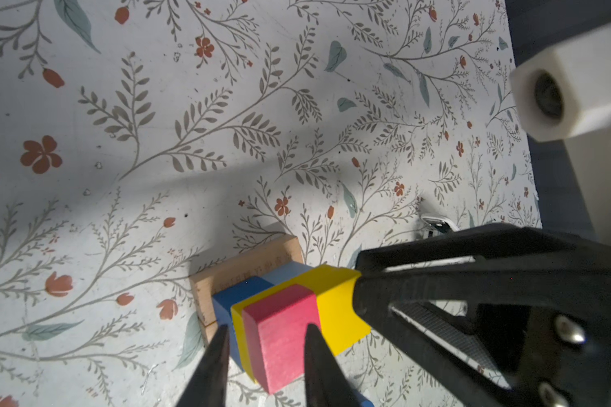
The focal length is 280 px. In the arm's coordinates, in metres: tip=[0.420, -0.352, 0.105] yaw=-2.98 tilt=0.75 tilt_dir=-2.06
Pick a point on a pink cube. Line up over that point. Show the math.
Pink cube: pixel (279, 333)
Where the gripper would land: (237, 321)
Error right in the picture ≈ 0.014 m
Error up in the picture ≈ -0.004 m
Picture right, in the arm's axes = (cos(yaw), sin(yaw)) = (cos(-2.98), sin(-2.98)) = (-0.987, -0.161)
Picture up, in the arm's axes = (-sin(yaw), cos(yaw)) = (0.161, -0.987)
Move = error right * picture right + error up * picture up = 0.014 * (-0.987, -0.161) + (-0.004) * (0.161, -0.987) = (-0.014, 0.002) m
Target = tip + move = (0.420, -0.352) + (-0.014, 0.002) = (0.406, -0.350) m
Length of the move = sqrt((-0.014)^2 + 0.002^2) = 0.014 m
Lined up before the move (within 0.02 m)? 0.014 < 0.02, so yes
